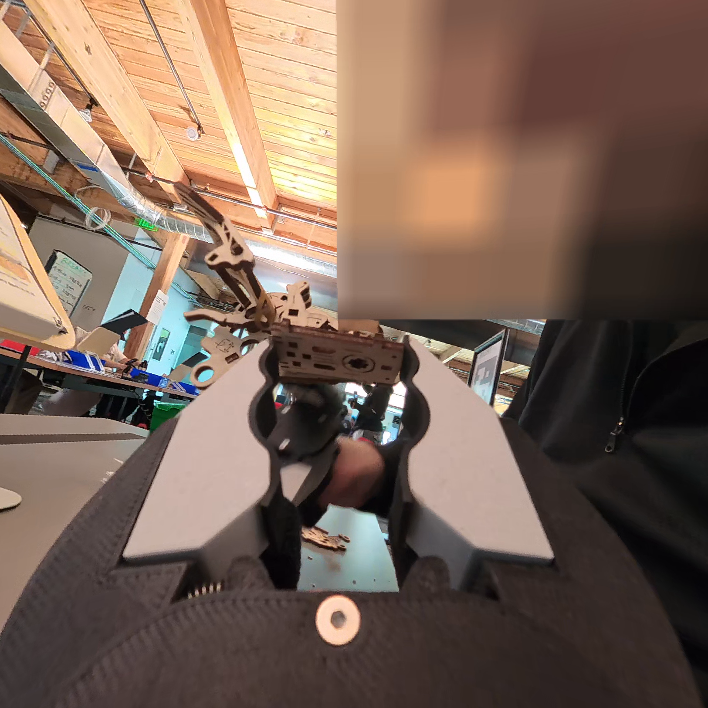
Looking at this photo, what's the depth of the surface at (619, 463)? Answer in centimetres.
Roughly 26.2 centimetres.

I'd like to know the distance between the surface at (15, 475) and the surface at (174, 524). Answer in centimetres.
~48.2 centimetres

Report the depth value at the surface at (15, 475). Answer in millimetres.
It's about 374 millimetres away.

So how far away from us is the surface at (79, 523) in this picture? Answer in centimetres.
About 6.2 centimetres.

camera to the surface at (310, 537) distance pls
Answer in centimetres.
Estimated at 45.0 centimetres.

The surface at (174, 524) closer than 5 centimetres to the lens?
no

